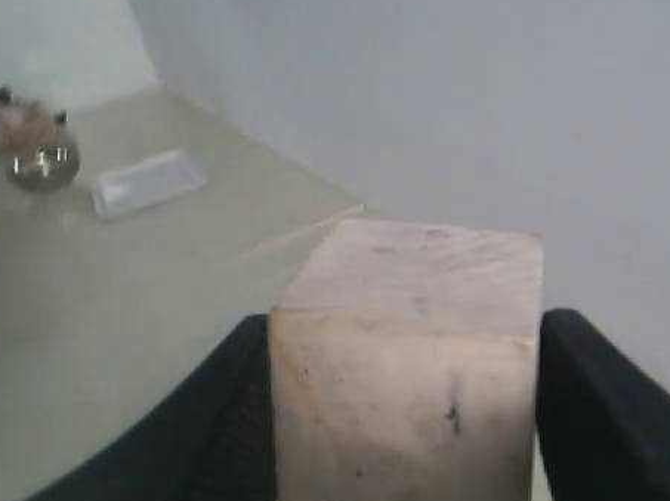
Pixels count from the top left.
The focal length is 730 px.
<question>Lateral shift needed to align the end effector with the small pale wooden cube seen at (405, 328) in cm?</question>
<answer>0.1 centimetres left.</answer>
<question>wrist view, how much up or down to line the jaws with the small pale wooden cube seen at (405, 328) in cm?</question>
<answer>Target offset 1.9 centimetres up.</answer>
